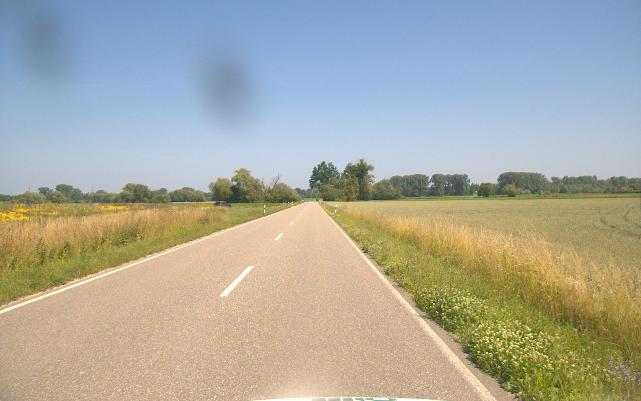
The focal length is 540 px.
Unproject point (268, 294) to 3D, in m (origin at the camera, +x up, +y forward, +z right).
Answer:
(-1.51, 8.76, -0.93)

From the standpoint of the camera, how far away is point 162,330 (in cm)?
631

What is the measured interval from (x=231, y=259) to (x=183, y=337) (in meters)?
8.00

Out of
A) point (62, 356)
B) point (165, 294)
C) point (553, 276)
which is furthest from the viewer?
point (165, 294)

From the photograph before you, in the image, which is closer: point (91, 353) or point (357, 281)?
point (91, 353)

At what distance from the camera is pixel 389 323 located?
675 centimetres

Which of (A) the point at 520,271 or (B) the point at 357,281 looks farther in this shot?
(B) the point at 357,281

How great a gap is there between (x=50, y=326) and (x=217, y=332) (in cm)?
216

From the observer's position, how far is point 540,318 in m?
6.01

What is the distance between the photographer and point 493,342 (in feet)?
17.2

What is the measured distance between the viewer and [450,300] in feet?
22.8

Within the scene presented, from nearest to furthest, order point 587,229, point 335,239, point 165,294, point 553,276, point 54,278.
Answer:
1. point 553,276
2. point 165,294
3. point 54,278
4. point 335,239
5. point 587,229

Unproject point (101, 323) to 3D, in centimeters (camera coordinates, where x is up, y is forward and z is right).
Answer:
(-148, 662, -275)

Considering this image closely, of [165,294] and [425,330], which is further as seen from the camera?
[165,294]

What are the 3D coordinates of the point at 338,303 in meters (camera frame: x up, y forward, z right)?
(-1.51, 8.03, 0.19)

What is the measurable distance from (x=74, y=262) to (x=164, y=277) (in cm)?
320

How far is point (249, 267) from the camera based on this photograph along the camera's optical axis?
12135 mm

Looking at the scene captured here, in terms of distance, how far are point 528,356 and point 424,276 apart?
4.89 metres

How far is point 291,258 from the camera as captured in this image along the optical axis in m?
14.1

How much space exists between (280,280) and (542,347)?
5805mm

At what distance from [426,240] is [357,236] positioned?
13.6ft

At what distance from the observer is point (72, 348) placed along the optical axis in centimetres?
559

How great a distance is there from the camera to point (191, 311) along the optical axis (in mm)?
7370
